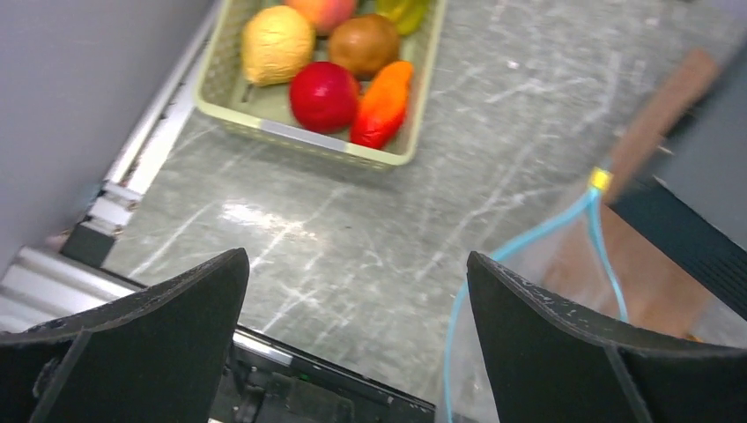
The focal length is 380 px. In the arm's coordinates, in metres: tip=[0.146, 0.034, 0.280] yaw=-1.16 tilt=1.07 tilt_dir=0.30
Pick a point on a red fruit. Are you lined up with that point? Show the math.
Red fruit: at (325, 87)
Where the gripper would land, going straight down: (317, 272)
Gap right in the picture ≈ -0.001 m
Gap up in the picture ≈ 0.180 m
Picture right, in the arm's axes = (cos(yaw), sin(yaw)) = (cos(-1.16), sin(-1.16)) = (0.399, -0.917)
Picture up, in the arm's axes = (-sin(yaw), cos(yaw)) = (0.917, 0.399)
Move = gap right · picture right + gap up · picture up = -0.001 · (0.399, -0.917) + 0.180 · (0.917, 0.399) = (0.165, 0.073) m
New position = tip + move = (0.146, 0.034) + (0.165, 0.073) = (0.311, 0.107) m
Distance to move = √(0.165² + 0.073²) = 0.180 m
Lined up (within 0.02 m)? 0.180 ≥ 0.02, so no
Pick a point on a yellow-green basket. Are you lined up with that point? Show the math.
Yellow-green basket: at (273, 125)
Where the gripper would land, going straight down: (317, 272)
Gap right in the picture ≈ -0.049 m
Gap up in the picture ≈ 0.131 m
Picture right, in the arm's axes = (cos(yaw), sin(yaw)) = (cos(-1.16), sin(-1.16)) = (0.399, -0.917)
Picture up, in the arm's axes = (-sin(yaw), cos(yaw)) = (0.917, 0.399)
Move = gap right · picture right + gap up · picture up = -0.049 · (0.399, -0.917) + 0.131 · (0.917, 0.399) = (0.101, 0.097) m
New position = tip + move = (0.146, 0.034) + (0.101, 0.097) = (0.247, 0.131) m
Distance to move = √(0.101² + 0.097²) = 0.140 m
Lined up (within 0.02 m)? 0.140 ≥ 0.02, so no
